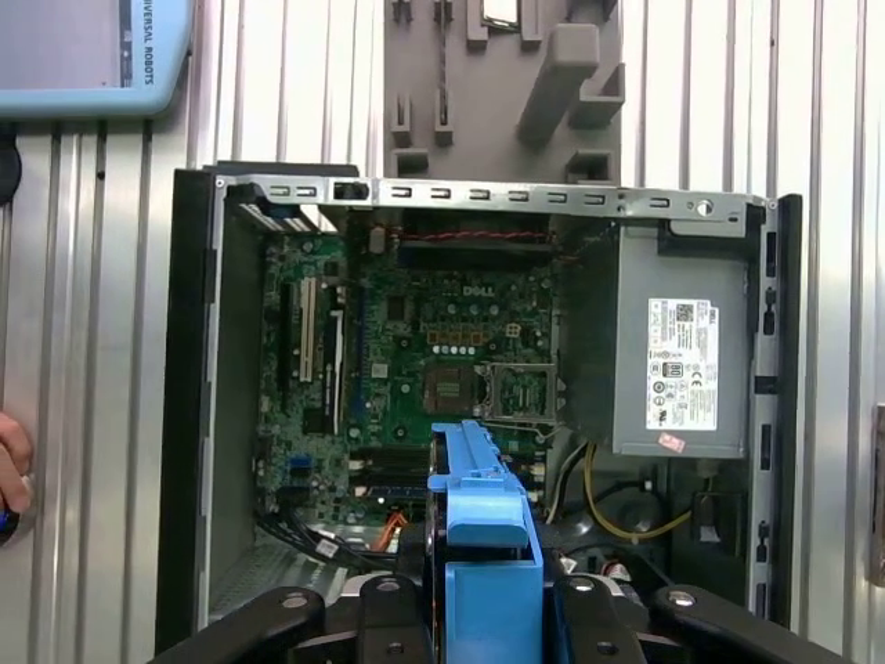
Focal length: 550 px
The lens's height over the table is 0.484 m.
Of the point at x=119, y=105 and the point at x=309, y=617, the point at x=309, y=617 is higher.
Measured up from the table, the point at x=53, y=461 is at 0.000 m.
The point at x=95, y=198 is 0.000 m above the table.
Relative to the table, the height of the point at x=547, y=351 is 0.022 m.
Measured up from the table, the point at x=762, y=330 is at 0.171 m.
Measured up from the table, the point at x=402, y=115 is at 0.022 m.
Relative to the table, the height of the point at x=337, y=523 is 0.019 m.
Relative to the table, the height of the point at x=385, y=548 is 0.059 m.
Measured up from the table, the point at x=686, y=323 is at 0.162 m.
